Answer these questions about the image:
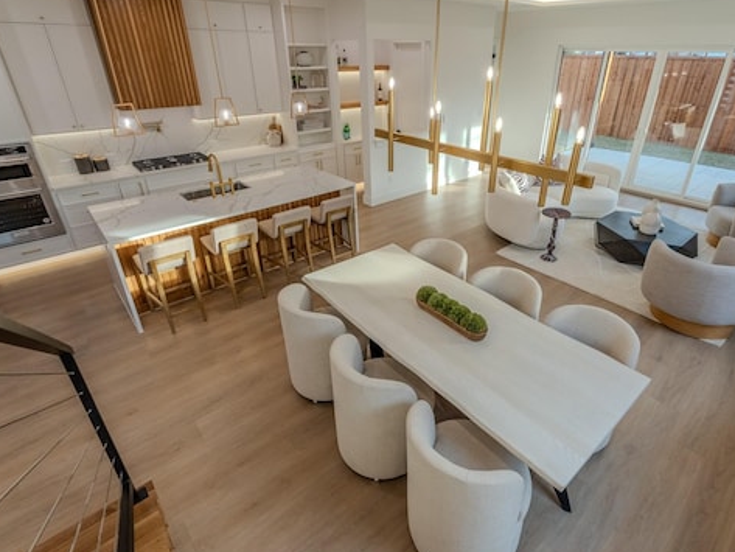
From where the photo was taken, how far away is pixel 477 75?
6.95 metres

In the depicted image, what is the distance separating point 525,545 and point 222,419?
215 cm

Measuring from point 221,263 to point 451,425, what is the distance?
10.6 ft

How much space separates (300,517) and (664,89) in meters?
7.66

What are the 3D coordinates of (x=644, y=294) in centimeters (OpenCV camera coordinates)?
(268, 18, 379)

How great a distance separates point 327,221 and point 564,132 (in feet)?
20.0

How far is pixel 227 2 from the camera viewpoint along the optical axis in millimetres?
5489

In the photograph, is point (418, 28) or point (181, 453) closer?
point (181, 453)

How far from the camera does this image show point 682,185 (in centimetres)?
642

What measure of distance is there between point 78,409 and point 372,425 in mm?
2288

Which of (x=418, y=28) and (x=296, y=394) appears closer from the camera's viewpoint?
(x=296, y=394)

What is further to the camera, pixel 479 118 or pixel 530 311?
pixel 479 118

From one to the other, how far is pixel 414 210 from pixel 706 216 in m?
4.22

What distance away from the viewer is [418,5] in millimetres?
5819

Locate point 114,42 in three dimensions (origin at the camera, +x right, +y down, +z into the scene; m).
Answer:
(-2.84, -2.66, 4.90)

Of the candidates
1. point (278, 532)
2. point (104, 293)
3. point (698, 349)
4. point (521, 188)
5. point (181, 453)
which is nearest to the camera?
point (278, 532)

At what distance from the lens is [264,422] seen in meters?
3.10

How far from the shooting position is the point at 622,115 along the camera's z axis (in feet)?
22.5

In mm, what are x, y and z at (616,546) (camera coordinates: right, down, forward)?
(1372, 1480, 2222)

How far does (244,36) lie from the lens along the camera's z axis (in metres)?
5.75

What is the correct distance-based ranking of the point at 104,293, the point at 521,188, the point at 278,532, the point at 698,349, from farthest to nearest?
the point at 521,188 → the point at 104,293 → the point at 698,349 → the point at 278,532

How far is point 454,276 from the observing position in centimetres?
332

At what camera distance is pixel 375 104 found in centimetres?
652
